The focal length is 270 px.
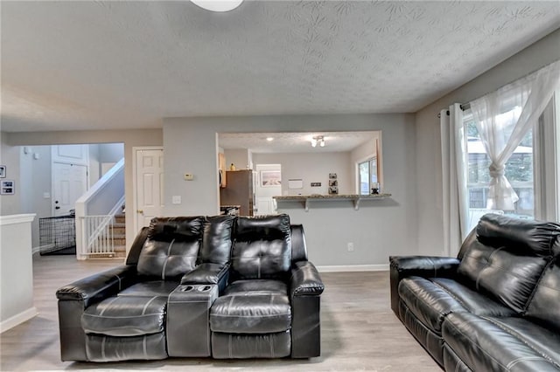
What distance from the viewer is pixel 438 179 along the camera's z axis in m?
3.79

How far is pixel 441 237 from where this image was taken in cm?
379

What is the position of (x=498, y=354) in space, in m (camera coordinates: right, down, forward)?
(1.03, 0.79, 1.29)

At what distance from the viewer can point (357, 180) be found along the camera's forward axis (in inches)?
320

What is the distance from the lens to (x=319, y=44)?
2.27 meters

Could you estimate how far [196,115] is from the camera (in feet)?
14.3

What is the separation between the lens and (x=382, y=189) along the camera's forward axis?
14.6ft

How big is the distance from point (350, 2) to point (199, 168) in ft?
10.8

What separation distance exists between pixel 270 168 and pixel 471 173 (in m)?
6.13

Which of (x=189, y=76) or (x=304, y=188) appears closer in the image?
(x=189, y=76)

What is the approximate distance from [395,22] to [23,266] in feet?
13.6

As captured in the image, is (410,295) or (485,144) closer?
(410,295)

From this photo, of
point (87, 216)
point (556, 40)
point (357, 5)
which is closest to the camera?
point (357, 5)

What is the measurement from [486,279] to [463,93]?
2230 mm

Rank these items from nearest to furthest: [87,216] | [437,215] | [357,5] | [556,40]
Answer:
[357,5], [556,40], [437,215], [87,216]

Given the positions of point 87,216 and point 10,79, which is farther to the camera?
point 87,216

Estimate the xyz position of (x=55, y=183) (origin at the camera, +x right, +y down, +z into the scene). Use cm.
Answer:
(-554, -5, 677)

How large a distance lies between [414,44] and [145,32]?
2.16m

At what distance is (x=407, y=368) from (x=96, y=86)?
4006mm

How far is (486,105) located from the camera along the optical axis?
2787 mm

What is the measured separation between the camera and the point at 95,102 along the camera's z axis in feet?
11.9

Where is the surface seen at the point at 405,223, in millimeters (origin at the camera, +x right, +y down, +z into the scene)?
(2034, 617, 4445)

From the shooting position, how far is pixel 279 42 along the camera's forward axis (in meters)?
2.23
